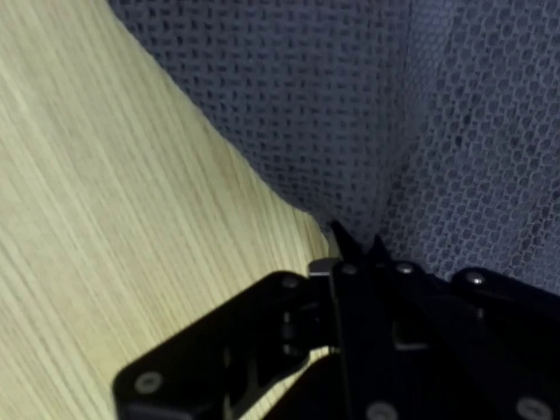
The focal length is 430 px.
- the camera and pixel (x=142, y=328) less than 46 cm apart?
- Yes.
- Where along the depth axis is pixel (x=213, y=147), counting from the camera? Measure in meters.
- About 0.164 m from the camera.
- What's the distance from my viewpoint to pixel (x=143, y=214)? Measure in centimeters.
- It's roughly 17.2 cm from the lens.
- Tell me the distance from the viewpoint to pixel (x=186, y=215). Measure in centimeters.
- Maybe 17.5 cm.
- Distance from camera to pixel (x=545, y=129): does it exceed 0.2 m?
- No.
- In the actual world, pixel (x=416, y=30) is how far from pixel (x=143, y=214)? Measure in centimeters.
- Straight line: 12.4 cm.
